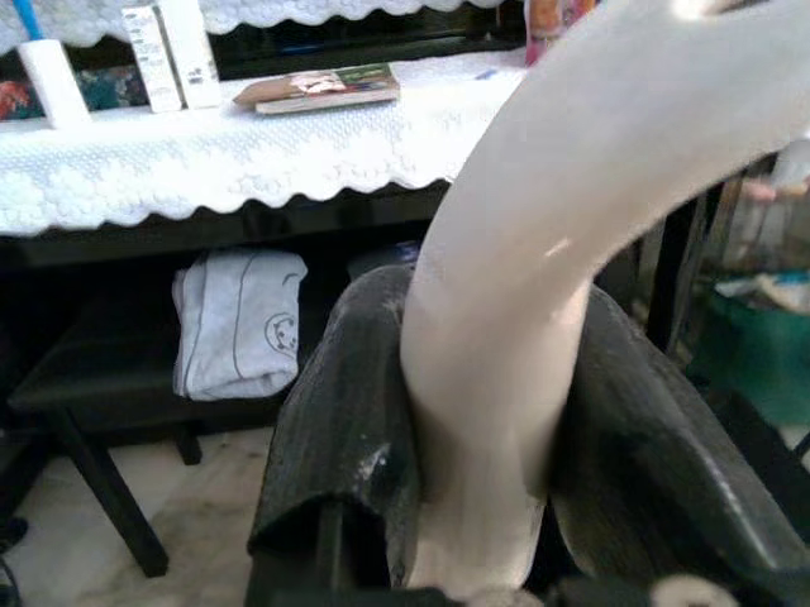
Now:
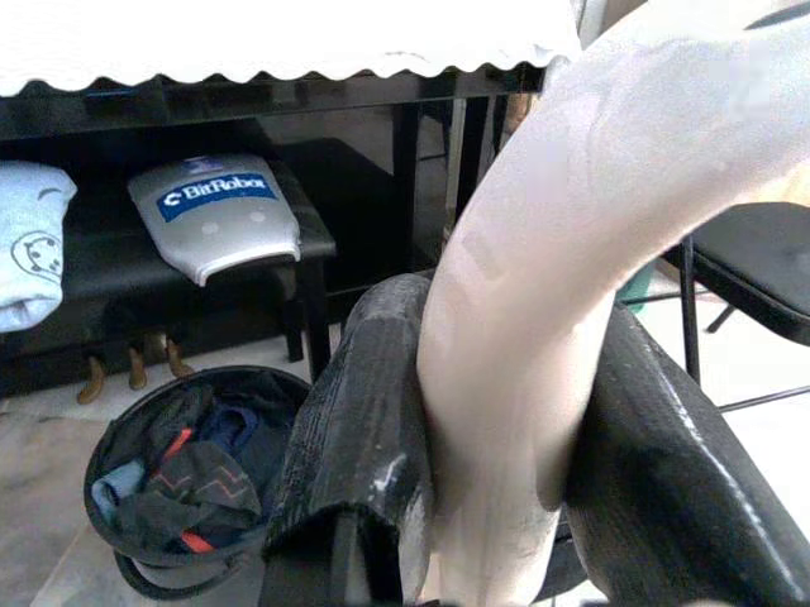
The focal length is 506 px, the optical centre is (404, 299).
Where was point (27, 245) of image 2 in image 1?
[275, 326]
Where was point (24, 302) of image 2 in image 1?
[270, 375]
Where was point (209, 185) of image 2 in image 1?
hidden
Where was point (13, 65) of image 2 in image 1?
[284, 184]
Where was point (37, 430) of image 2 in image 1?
[249, 465]
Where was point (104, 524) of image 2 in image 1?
hidden
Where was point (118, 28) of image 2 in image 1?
[363, 150]
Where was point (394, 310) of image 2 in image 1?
moved
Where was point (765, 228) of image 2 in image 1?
out of view
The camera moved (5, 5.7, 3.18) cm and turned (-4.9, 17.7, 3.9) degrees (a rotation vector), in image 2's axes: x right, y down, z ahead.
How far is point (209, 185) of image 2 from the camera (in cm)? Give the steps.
In image 1: hidden, so can't triangulate
Depth by eye: about 65.8 cm
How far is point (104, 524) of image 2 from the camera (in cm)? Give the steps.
In image 1: hidden, so can't triangulate
Depth by eye: about 55.0 cm
